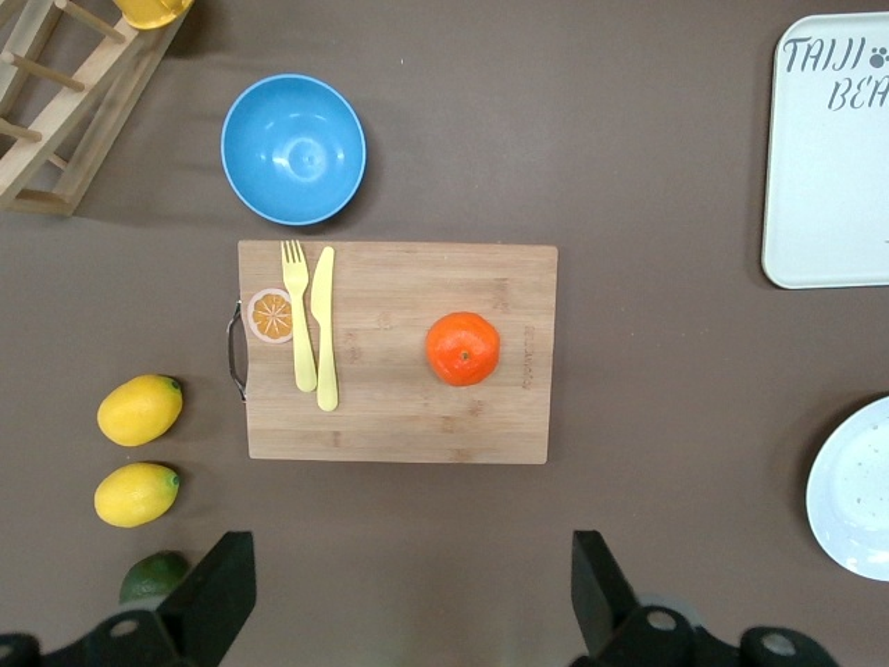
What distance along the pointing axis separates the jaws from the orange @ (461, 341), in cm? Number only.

35.2

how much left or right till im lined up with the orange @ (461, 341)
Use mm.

right: 22

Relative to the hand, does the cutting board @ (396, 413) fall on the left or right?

left

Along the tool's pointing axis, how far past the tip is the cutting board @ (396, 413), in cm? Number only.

41.6

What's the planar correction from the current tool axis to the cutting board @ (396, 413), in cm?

left: 4.7, down: 5.5

